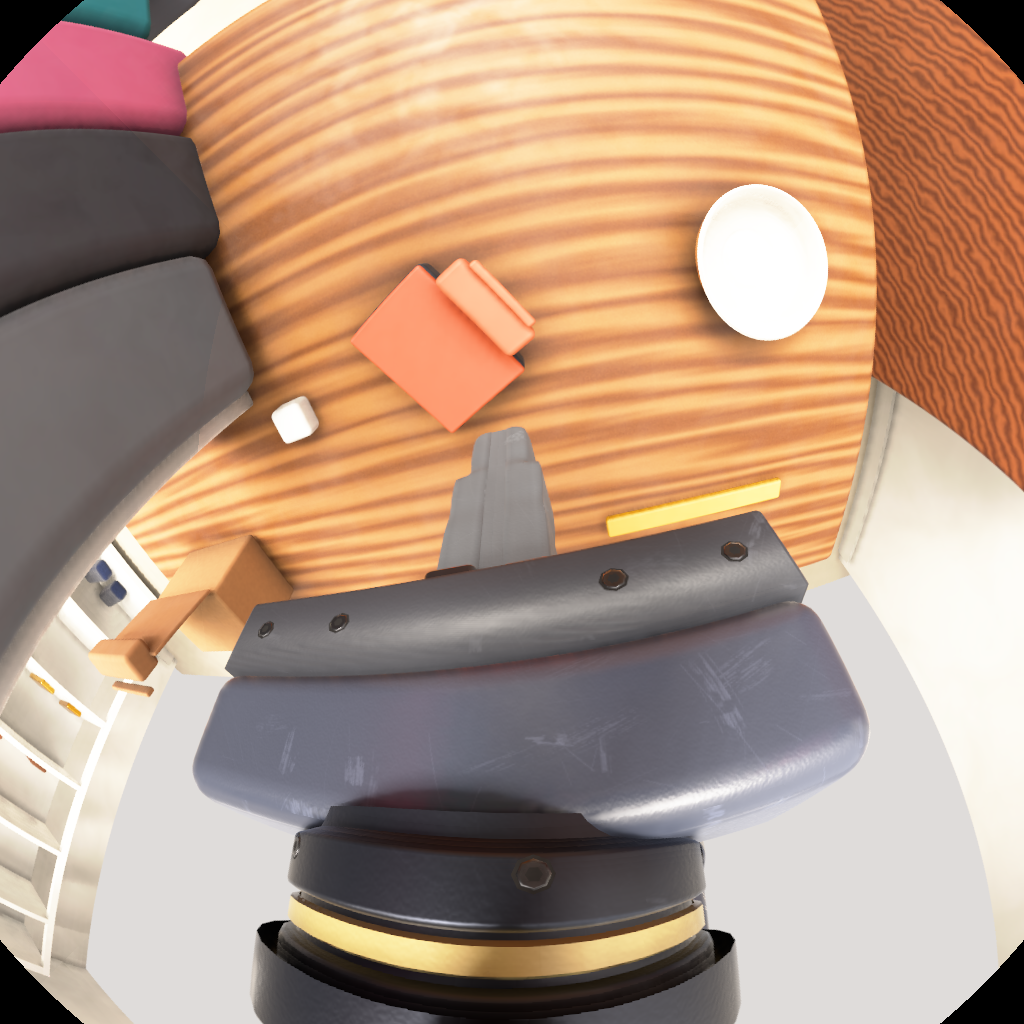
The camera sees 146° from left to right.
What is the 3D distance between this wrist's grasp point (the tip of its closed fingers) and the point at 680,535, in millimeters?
99

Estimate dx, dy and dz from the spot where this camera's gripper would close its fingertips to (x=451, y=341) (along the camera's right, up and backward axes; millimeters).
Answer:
(-35, 83, -78)

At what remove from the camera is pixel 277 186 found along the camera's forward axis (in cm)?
18.2

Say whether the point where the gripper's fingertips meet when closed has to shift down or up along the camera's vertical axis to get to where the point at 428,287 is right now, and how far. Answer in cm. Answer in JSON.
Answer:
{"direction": "up", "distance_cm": 11.1}

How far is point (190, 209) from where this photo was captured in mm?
158

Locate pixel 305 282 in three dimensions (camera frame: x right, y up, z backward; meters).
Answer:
(-0.148, 0.165, -0.230)

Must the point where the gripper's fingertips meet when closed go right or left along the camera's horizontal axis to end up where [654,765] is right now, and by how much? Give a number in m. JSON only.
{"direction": "right", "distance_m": 0.018}

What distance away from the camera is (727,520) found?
6.4cm

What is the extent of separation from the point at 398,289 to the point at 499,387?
0.091m

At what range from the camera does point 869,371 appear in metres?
0.256

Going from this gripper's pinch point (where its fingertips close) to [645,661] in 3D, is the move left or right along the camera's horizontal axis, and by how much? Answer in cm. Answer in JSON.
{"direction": "right", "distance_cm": 1.9}

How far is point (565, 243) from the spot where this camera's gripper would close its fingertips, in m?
0.171

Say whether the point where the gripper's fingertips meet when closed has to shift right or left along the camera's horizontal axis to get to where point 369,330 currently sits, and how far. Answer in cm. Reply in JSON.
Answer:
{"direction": "left", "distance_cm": 8.8}

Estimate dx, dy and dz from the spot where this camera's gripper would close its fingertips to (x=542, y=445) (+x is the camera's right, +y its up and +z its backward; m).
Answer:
(0.026, 0.029, -0.160)

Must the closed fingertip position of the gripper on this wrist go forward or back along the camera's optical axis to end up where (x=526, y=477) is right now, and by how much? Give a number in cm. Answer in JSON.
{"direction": "back", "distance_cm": 3.9}

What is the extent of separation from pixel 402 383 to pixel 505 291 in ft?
0.305

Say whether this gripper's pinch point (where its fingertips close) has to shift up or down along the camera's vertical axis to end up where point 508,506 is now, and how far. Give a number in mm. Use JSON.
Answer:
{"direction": "down", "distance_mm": 22}

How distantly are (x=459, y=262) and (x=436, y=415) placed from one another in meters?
0.105

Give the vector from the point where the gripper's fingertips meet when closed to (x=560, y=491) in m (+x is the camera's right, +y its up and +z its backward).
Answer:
(0.043, -0.006, -0.187)

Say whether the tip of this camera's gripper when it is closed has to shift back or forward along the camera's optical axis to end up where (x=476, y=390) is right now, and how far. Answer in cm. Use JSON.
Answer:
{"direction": "forward", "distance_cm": 9.8}
